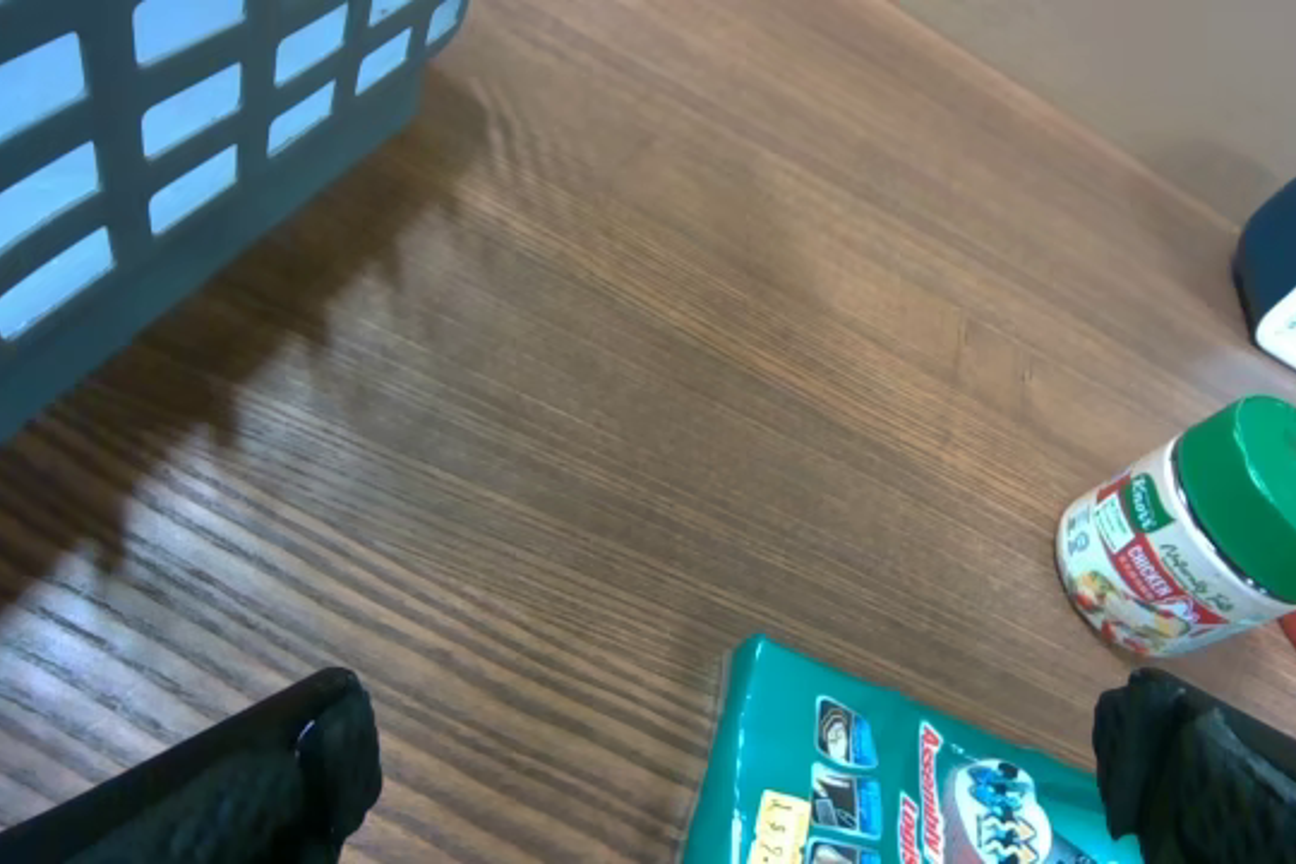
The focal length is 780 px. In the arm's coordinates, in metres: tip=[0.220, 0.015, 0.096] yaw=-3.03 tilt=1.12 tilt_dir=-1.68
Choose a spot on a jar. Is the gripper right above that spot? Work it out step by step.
Jar: at (1234, 529)
Where the gripper would land: (544, 837)
Gap right in the image ≈ 0.184 m
Gap up in the image ≈ 0.087 m
Image right, in the arm's axes = (cos(yaw), sin(yaw)) = (cos(-3.03), sin(-3.03)) = (-0.994, -0.111)
Image up, in the arm's axes = (-sin(yaw), cos(yaw)) = (0.111, -0.994)
Move = gap right × image right + gap up × image up = 0.184 × (-0.994, -0.111) + 0.087 × (0.111, -0.994) = (-0.173, -0.107) m
New position = tip + move = (0.220, 0.015) + (-0.173, -0.107) = (0.047, -0.092) m
Length of the move = √((-0.173)² + (-0.107)²) = 0.203 m
Lined up (within 0.02 m)? 0.203 ≥ 0.02, so no
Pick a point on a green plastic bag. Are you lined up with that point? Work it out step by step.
Green plastic bag: at (855, 778)
Where the gripper would land: (544, 837)
Gap right in the image ≈ 0.073 m
Gap up in the image ≈ 0.016 m
Image right, in the arm's axes = (cos(yaw), sin(yaw)) = (cos(-3.03), sin(-3.03)) = (-0.994, -0.111)
Image up, in the arm's axes = (-sin(yaw), cos(yaw)) = (0.111, -0.994)
Move = gap right × image right + gap up × image up = 0.073 × (-0.994, -0.111) + 0.016 × (0.111, -0.994) = (-0.071, -0.024) m
New position = tip + move = (0.220, 0.015) + (-0.071, -0.024) = (0.149, -0.009) m
Length of the move = √((-0.071)² + (-0.024)²) = 0.075 m
Lined up (within 0.02 m)? 0.075 ≥ 0.02, so no
